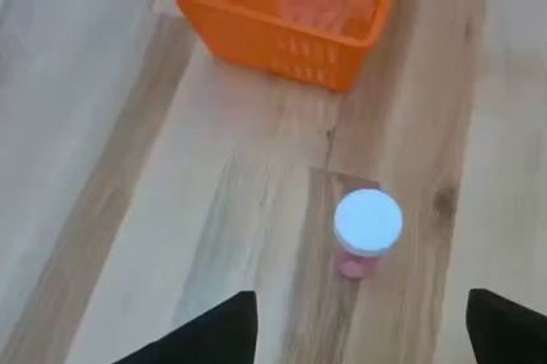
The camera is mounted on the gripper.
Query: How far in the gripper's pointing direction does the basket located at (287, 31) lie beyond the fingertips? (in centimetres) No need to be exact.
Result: 14 cm.
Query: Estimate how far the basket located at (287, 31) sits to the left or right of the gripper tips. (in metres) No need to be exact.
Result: 0.03 m to the left.
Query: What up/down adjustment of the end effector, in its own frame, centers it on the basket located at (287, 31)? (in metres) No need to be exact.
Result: 0.08 m up.
